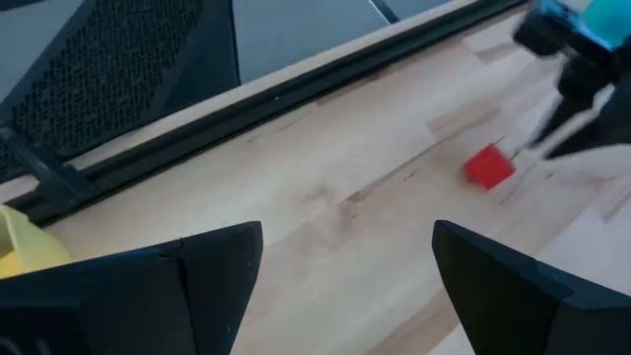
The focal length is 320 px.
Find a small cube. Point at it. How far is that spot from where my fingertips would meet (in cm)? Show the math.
Where the fingertips would meet: at (348, 236), depth ≈ 11.0 cm
Small cube: at (489, 168), depth ≈ 27.3 cm
Forward = object depth - fingertip depth = 27.3 - 11.0 = 16.3 cm
Right of the fingertips ≈ 13.7 cm
Down from the fingertips ≈ -3.0 cm
Total distance = √(forward² + right² + down²) = √(16.3² + 13.7² + (-3.0)²) = 21.5 cm
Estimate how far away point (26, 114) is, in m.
0.53
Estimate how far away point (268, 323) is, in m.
0.23
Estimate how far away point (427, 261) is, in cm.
26.4
